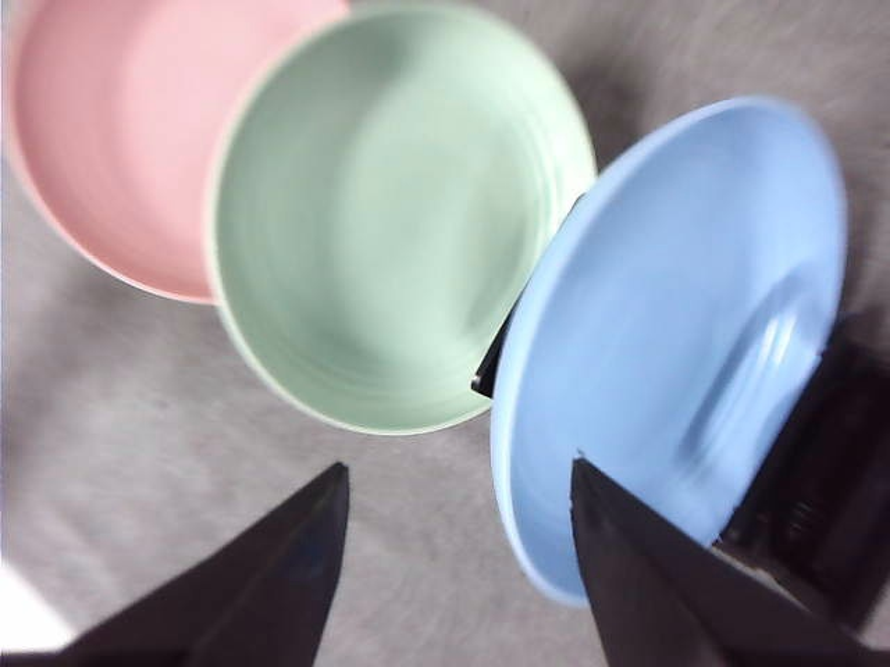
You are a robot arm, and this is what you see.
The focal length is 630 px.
Closer to the gripper's fingertips: the blue plate located at x=675, y=316 or the pale green plate located at x=403, y=167?
Answer: blue plate
From the blue plate located at x=675, y=316, is the pink plate located at x=125, y=89 down or up in the frame?
Answer: up
Could you check if the blue plate located at x=675, y=316 is to the left or right of the pink plate located at x=125, y=89 in this image?
Answer: right
